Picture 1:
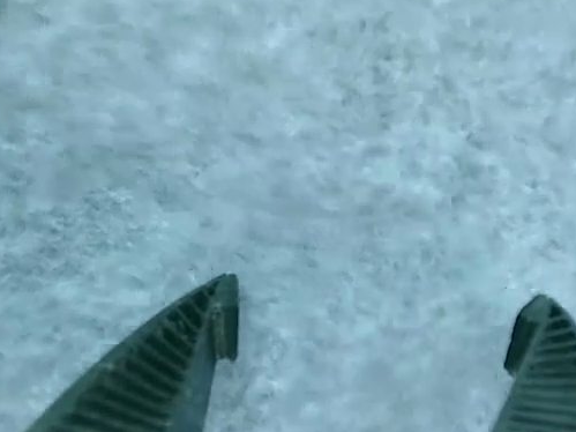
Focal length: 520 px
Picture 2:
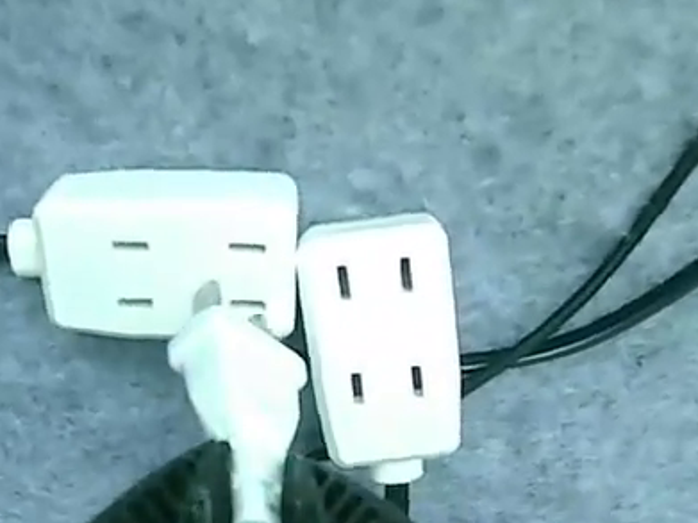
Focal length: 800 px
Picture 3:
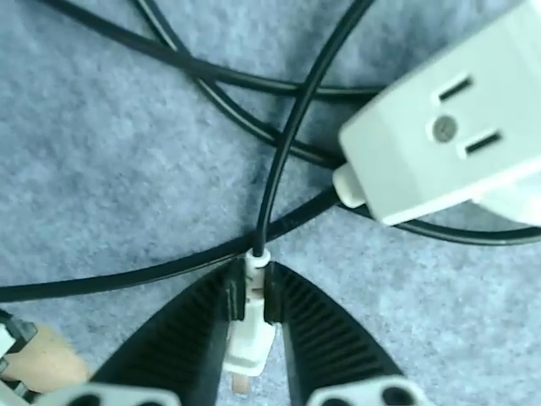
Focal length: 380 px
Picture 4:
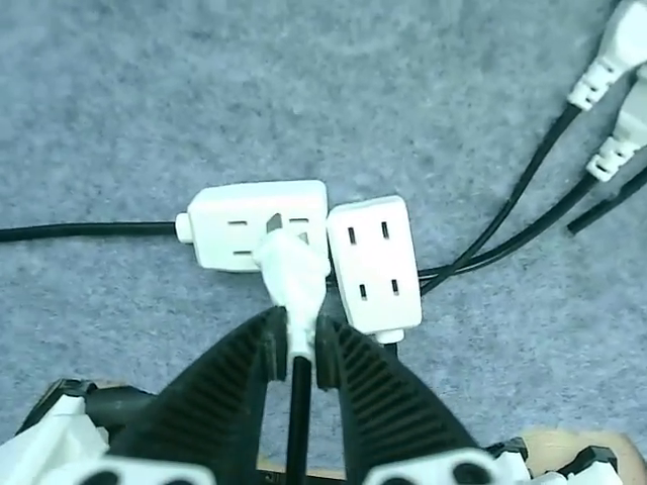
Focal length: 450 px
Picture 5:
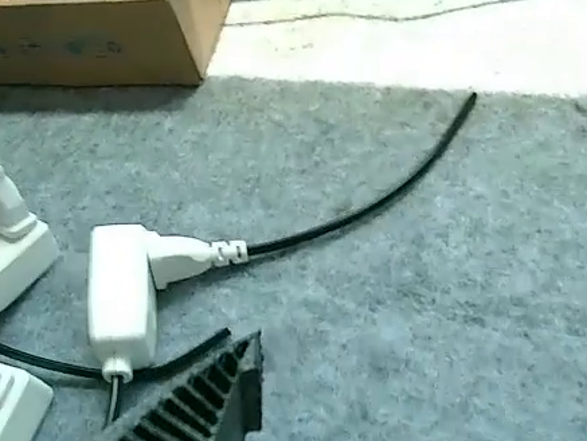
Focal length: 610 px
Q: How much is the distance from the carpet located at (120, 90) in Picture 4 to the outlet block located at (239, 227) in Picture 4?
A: 6.2 cm
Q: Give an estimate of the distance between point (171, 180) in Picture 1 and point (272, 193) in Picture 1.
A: 2.3 cm
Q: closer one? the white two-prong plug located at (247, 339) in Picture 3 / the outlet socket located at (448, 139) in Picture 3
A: the outlet socket
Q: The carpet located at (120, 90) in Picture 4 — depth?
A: 15.9 cm
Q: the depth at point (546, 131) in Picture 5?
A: 25.4 cm
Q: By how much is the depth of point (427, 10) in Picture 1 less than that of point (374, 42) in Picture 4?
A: 3.2 cm
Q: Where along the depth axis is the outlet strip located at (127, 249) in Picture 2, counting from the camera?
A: 14.9 cm
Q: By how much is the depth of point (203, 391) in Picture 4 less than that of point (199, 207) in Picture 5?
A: 16.8 cm
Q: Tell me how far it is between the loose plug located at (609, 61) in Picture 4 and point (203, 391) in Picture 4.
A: 16.4 cm
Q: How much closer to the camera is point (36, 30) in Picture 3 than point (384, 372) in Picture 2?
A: 6.2 cm
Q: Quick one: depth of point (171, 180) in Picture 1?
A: 11.8 cm
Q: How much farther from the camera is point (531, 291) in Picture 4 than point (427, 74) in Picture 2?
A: 4.1 cm
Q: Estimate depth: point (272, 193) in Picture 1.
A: 12.1 cm
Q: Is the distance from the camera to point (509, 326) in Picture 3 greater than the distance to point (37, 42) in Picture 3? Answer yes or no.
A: yes
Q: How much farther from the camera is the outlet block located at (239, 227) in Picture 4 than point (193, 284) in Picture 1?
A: 4.1 cm
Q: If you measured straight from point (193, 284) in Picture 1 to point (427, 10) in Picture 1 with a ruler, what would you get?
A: 8.5 cm
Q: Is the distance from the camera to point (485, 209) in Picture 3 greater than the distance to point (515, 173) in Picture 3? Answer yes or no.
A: yes
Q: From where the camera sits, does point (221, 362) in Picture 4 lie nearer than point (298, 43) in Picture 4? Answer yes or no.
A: yes
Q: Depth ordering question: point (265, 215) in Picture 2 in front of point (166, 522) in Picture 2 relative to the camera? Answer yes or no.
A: no
